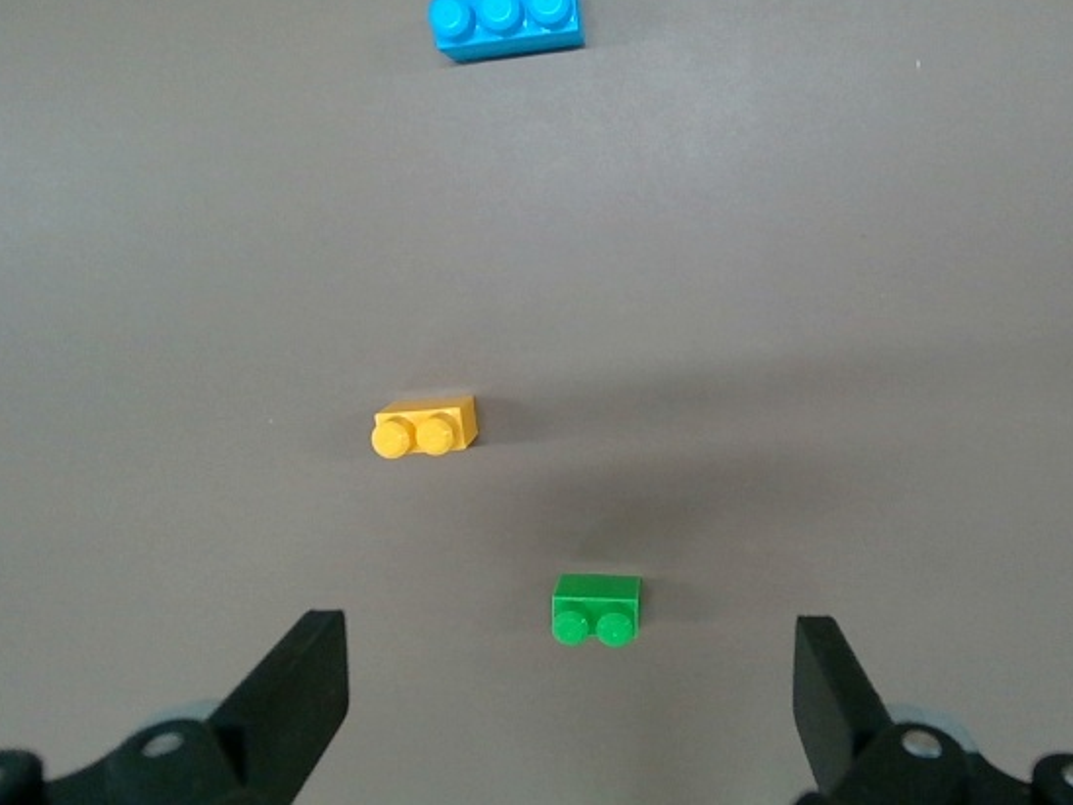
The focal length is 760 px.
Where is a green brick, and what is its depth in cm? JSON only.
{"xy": [592, 604], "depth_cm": 54.8}
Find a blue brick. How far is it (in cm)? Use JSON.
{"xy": [496, 22], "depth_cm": 47.7}
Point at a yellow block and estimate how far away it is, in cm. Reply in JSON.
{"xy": [435, 427], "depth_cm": 52.1}
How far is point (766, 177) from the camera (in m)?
0.53
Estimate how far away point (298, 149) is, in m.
0.55
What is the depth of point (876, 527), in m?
0.57
